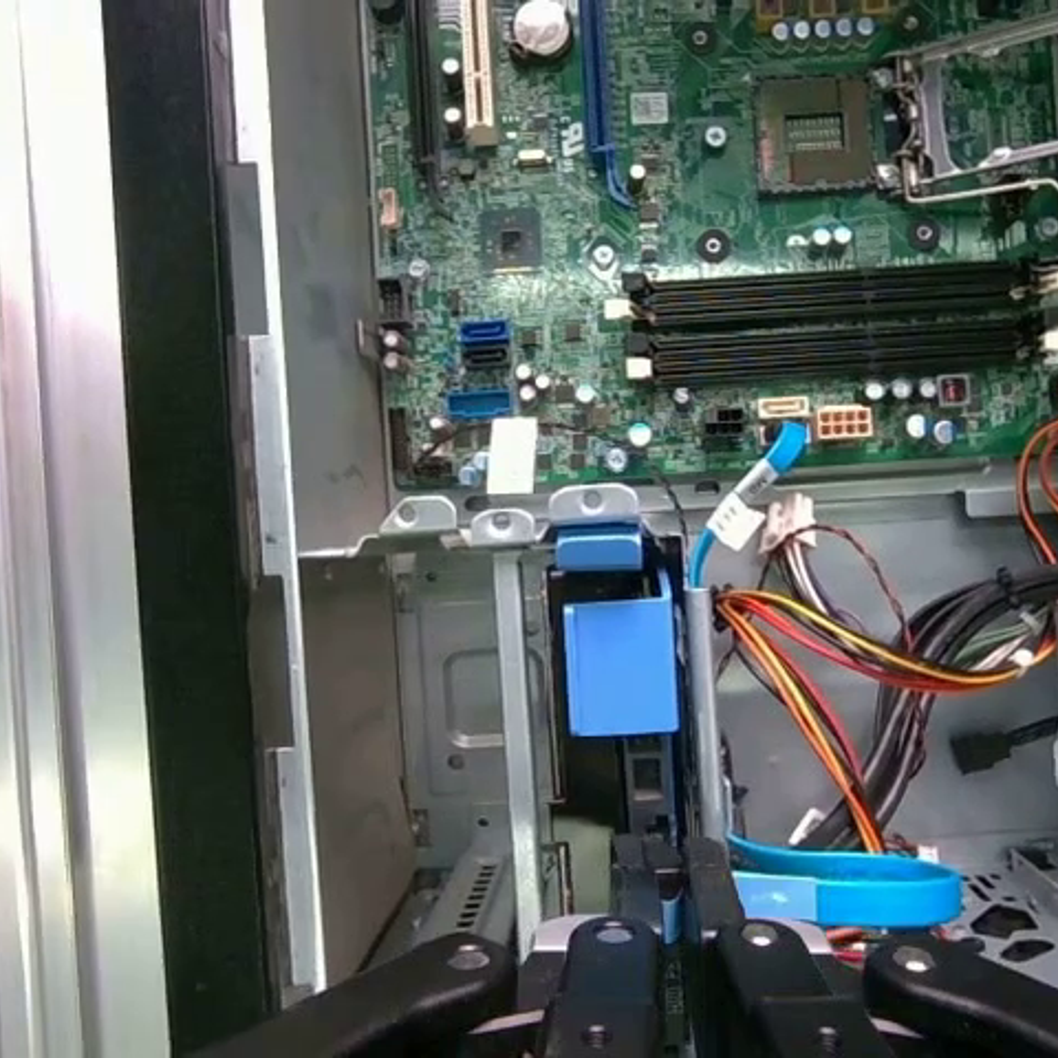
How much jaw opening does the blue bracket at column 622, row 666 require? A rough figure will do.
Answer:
2 centimeters
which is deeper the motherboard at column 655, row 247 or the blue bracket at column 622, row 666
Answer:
the motherboard
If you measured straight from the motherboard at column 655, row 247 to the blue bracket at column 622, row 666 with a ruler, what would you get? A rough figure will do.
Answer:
~19 centimeters
